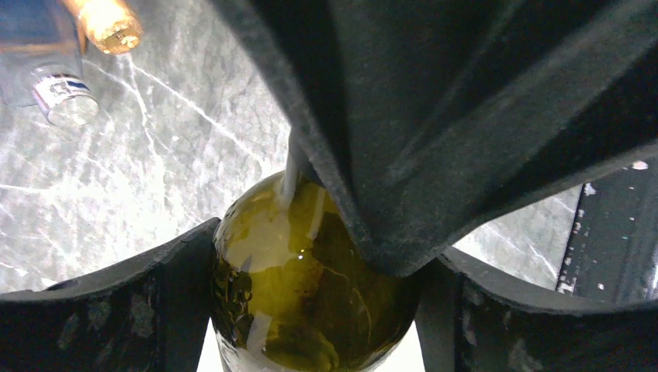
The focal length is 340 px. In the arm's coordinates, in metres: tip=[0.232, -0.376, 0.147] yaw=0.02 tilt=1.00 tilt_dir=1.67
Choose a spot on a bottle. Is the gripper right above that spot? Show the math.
Bottle: pixel (313, 314)
Going straight down, the gripper lands at: (314, 227)
Offset right in the image ≈ 0.009 m
Offset up in the image ≈ -0.022 m
Image right, in the arm's axes = (cos(yaw), sin(yaw)) = (cos(0.02), sin(0.02)) = (1.000, 0.020)
Image up, in the arm's axes = (-sin(yaw), cos(yaw)) = (-0.020, 1.000)
Move = offset right * image right + offset up * image up = 0.009 * (1.000, 0.020) + (-0.022) * (-0.020, 1.000) = (0.009, -0.022) m
New position = tip + move = (0.232, -0.376) + (0.009, -0.022) = (0.241, -0.398) m
Length of the move = sqrt(0.009^2 + (-0.022)^2) = 0.024 m
Lined up (within 0.02 m)? 0.024 >= 0.02, so no
